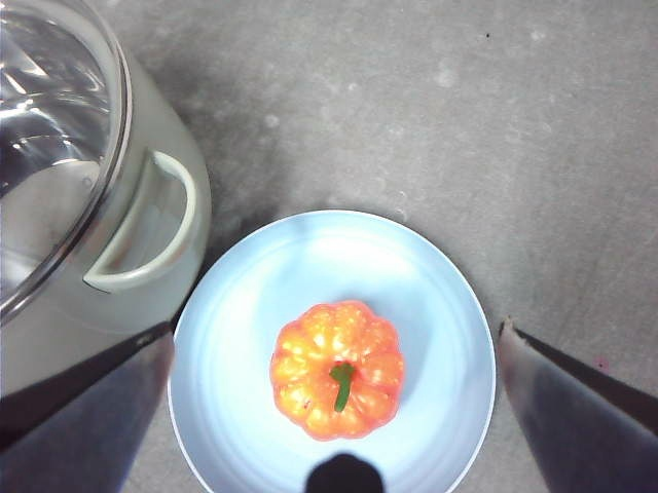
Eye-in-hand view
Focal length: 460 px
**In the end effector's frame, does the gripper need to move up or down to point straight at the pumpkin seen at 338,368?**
down

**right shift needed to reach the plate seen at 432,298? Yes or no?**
yes

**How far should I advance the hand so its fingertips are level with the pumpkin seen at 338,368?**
9.4 cm

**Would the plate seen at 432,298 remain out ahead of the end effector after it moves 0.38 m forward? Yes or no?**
no

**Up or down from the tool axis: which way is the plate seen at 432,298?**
down

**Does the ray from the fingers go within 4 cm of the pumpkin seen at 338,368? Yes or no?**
no

